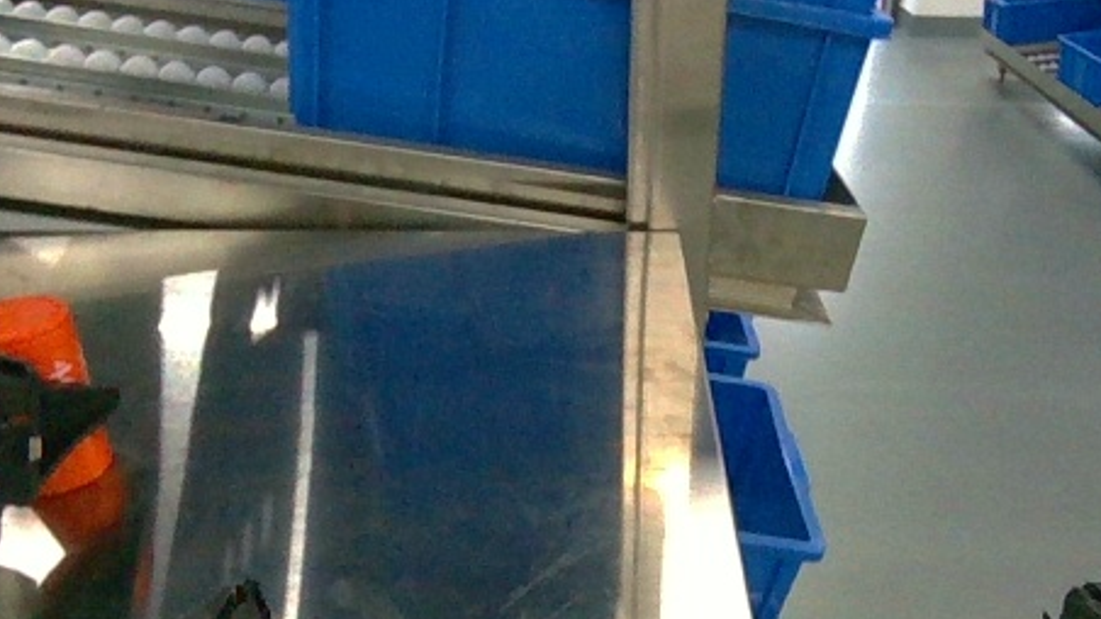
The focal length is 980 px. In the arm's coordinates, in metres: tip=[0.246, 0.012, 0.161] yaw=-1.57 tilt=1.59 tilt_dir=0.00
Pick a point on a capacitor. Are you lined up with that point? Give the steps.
Capacitor: at (18, 337)
Where the gripper would land, going straight down: below the image
Offset right in the image ≈ -0.248 m
Offset up in the image ≈ 0.295 m
Image right, in the arm's axes = (cos(yaw), sin(yaw)) = (cos(-1.57), sin(-1.57)) = (0.001, -1.000)
Image up, in the arm's axes = (-sin(yaw), cos(yaw)) = (1.000, 0.001)
Move = offset right × image right + offset up × image up = -0.248 × (0.001, -1.000) + 0.295 × (1.000, 0.001) = (0.295, 0.248) m
Target = tip + move = (0.246, 0.012) + (0.295, 0.248) = (0.541, 0.260) m
Distance to move = √(0.295² + 0.248²) = 0.385 m
Lined up (within 0.02 m)? 0.385 ≥ 0.02, so no
